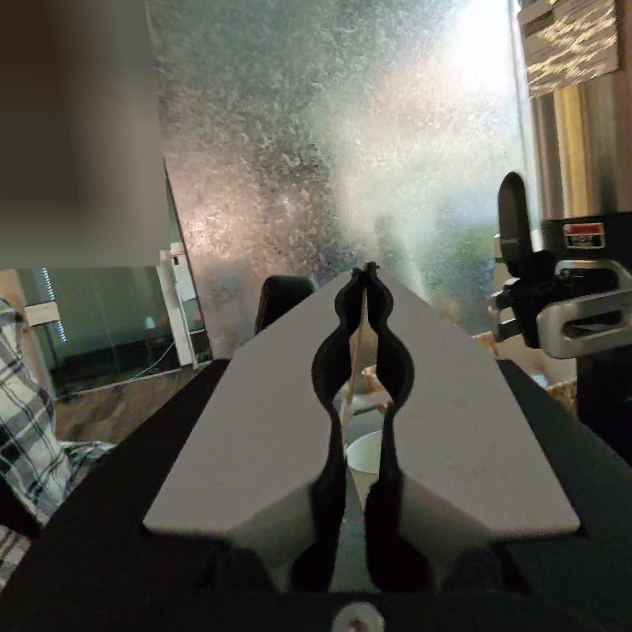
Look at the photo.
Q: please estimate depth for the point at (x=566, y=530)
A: It's 0.06 m away.
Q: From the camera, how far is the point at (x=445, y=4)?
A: It's 0.83 m away.
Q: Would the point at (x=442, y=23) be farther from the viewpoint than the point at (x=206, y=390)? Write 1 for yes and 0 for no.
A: 1
